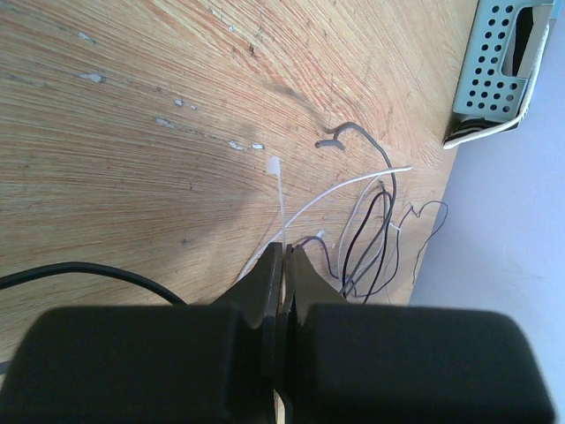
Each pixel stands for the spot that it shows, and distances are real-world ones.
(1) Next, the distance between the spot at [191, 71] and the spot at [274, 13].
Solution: 2.0 inches
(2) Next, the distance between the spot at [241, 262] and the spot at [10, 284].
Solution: 4.0 inches
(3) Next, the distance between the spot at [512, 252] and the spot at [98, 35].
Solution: 30.8 inches
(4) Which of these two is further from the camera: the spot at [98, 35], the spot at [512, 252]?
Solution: the spot at [512, 252]
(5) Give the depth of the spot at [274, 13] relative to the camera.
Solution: 5.7 inches
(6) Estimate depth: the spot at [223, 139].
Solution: 5.6 inches
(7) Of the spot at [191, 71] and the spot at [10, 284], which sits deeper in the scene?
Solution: the spot at [191, 71]
